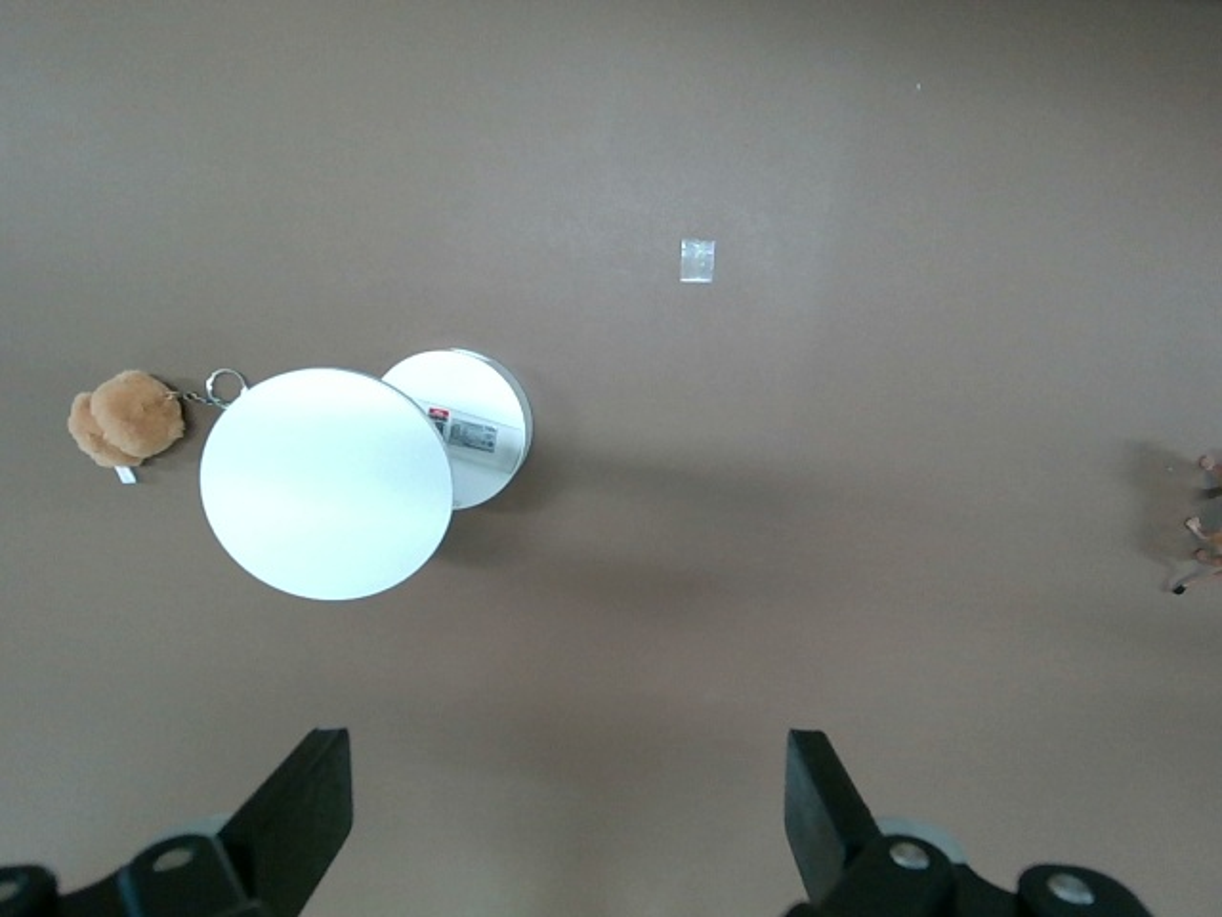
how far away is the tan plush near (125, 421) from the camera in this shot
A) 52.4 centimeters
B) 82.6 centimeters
A
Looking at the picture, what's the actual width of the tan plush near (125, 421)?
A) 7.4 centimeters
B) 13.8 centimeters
A
